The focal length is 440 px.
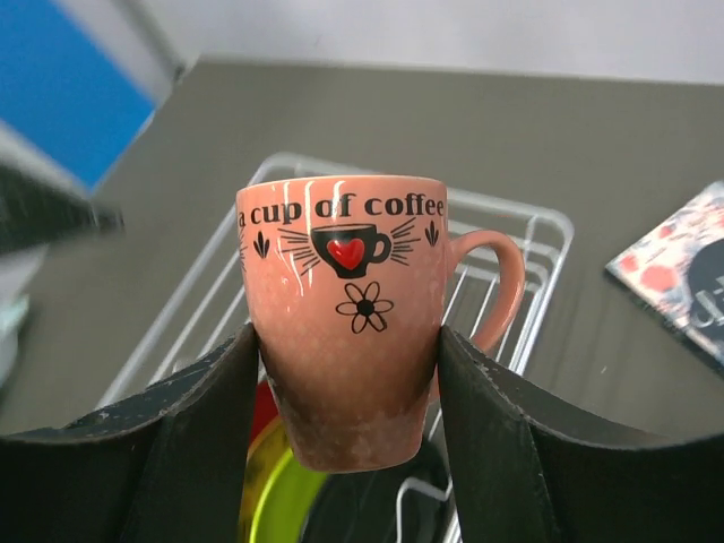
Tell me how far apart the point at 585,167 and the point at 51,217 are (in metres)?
0.501

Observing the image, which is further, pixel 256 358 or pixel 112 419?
pixel 256 358

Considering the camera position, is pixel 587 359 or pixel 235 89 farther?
pixel 235 89

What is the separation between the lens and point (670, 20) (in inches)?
18.62

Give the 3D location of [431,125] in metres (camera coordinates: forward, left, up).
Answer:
(0.590, -0.093, 0.200)

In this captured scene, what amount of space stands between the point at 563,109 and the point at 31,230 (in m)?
0.561

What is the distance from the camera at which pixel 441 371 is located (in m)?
0.128

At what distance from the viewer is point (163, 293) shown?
56.6 cm

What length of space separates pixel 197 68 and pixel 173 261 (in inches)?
17.10

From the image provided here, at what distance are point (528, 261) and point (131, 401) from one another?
43.4cm

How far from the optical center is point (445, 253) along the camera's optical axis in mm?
132

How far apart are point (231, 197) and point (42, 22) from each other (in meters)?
0.386

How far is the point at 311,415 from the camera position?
5.04 inches

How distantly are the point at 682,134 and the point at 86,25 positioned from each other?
2.812 ft

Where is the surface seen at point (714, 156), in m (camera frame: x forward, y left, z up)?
(0.462, -0.372, 0.125)

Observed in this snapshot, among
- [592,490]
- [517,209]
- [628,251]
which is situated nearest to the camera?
[592,490]

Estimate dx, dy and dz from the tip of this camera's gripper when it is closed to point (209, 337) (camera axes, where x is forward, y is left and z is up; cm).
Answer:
(36.6, 17.3, -5.2)

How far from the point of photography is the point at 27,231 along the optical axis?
0.680ft

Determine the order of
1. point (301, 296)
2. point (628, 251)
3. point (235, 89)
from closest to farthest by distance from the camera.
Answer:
point (301, 296) → point (628, 251) → point (235, 89)

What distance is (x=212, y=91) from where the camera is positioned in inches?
30.14

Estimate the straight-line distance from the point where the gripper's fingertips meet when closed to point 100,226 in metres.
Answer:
0.159

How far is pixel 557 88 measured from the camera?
0.564 m

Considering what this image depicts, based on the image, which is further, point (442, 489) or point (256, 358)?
point (442, 489)

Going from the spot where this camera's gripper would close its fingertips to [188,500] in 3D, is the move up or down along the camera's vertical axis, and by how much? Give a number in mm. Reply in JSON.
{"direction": "down", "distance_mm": 19}

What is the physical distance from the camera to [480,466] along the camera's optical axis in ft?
0.297

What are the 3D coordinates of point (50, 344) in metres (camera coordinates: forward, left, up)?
(0.577, 0.410, -0.091)

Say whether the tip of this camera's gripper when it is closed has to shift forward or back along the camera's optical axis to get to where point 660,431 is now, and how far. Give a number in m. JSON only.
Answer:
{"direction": "forward", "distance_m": 0.208}
